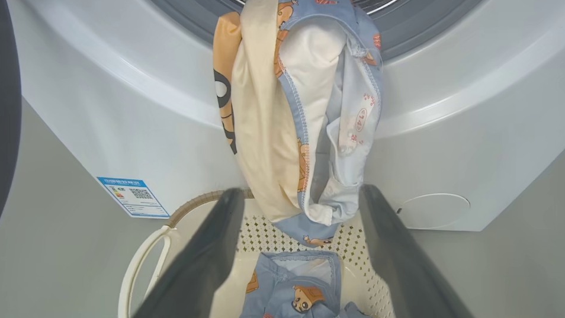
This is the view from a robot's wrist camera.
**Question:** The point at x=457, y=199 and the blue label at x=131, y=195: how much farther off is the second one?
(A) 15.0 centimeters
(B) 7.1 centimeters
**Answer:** B

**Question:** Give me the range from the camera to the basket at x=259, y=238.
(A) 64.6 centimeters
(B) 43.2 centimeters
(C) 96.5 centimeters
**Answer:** B

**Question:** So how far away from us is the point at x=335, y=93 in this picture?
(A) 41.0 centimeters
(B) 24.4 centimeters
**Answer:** B

